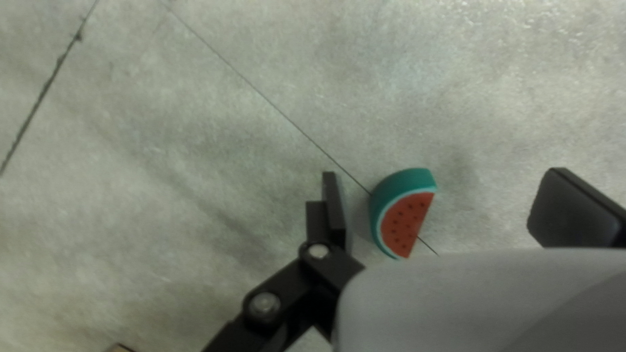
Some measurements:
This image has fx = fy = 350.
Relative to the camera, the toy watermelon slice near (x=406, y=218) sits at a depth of 7.3 inches.
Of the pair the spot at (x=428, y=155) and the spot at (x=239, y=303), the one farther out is the spot at (x=239, y=303).
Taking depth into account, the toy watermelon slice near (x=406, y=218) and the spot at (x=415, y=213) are 0.2 inches apart.
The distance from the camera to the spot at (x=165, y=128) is 7.4 inches.
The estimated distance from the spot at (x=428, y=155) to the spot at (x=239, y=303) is 6.6 inches.
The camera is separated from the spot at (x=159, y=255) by 9.3 inches.
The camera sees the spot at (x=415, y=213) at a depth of 7.2 inches.
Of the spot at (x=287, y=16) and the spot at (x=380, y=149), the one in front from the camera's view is the spot at (x=287, y=16).
